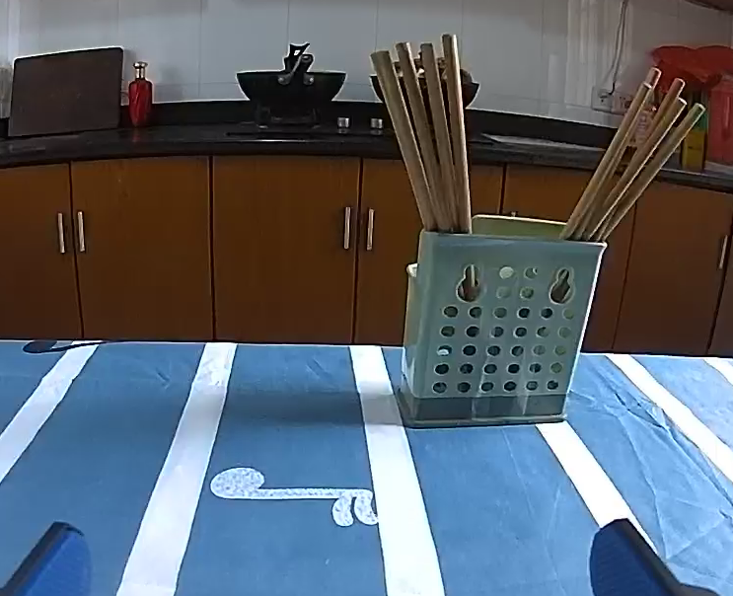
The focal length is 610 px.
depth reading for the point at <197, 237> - 1.55 m
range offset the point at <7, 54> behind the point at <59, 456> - 1.48 m
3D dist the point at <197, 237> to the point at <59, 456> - 1.24 m
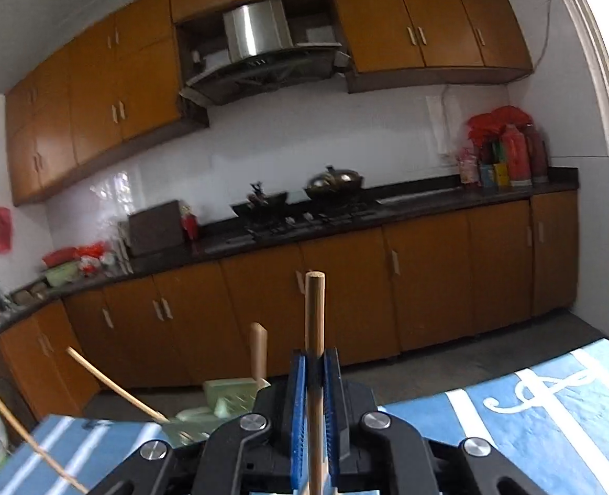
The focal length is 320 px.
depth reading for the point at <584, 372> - 0.36 m
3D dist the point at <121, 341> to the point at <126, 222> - 0.86 m
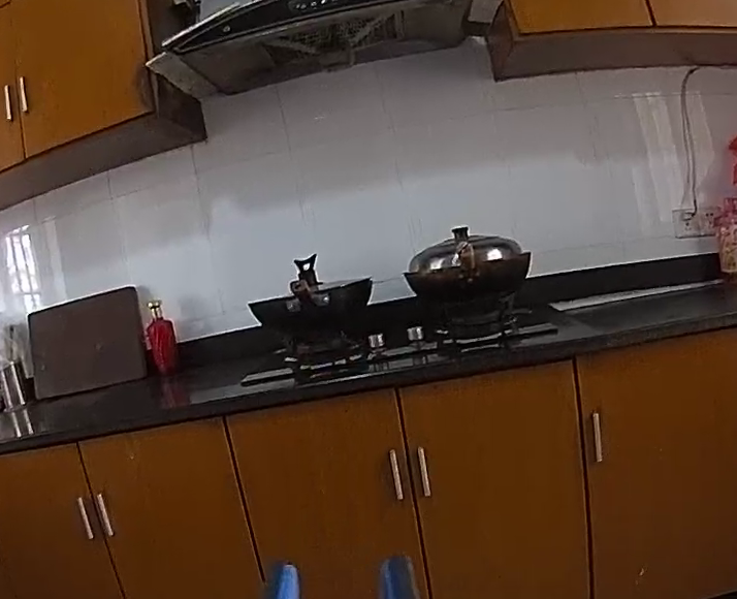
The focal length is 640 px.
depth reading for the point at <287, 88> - 1.91 m
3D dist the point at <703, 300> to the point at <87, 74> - 1.73 m
